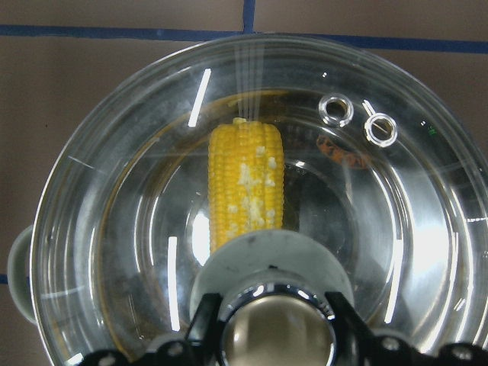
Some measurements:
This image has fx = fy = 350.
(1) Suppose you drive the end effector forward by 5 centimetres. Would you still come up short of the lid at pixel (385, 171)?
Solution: Yes
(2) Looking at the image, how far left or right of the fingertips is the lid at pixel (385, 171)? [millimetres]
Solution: Right by 82 millimetres
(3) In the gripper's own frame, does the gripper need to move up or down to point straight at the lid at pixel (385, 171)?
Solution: Up
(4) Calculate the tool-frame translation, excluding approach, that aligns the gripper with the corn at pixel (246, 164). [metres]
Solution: Left by 0.011 metres / up by 0.062 metres
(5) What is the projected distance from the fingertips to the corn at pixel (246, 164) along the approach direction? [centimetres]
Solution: Approx. 7.0 centimetres
